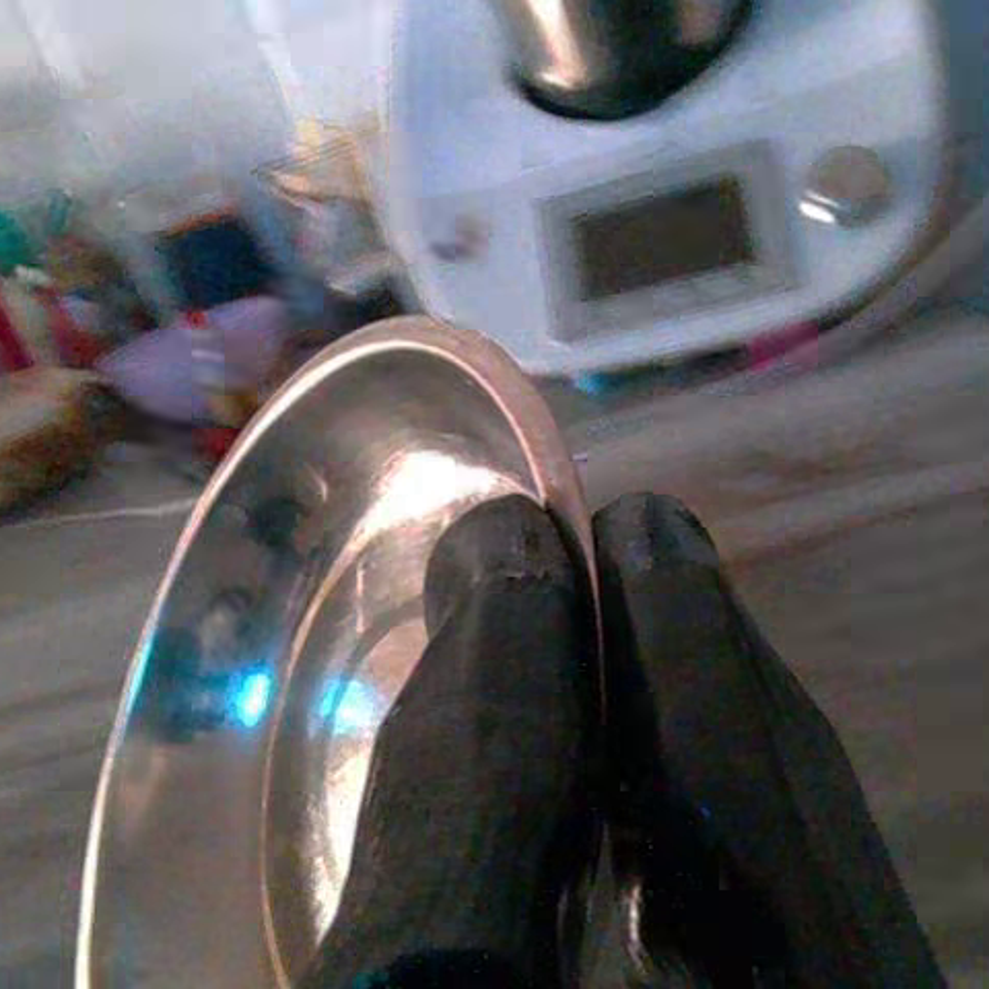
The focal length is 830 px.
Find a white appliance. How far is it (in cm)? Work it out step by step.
Location: (720, 217)
Opposite edges: (384, 187), (938, 187)
Size in the image = 938 - 384 = 554 px
Physical size ≈ 27.9 cm
Distance from the camera = focal length * physical size / size in the image = 830 * 27.9 / 554 = 41.8 cm
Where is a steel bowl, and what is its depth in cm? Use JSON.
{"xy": [281, 643], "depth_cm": 19.6}
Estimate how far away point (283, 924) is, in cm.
17.3
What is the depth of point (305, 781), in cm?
18.4
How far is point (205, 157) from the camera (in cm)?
67.2
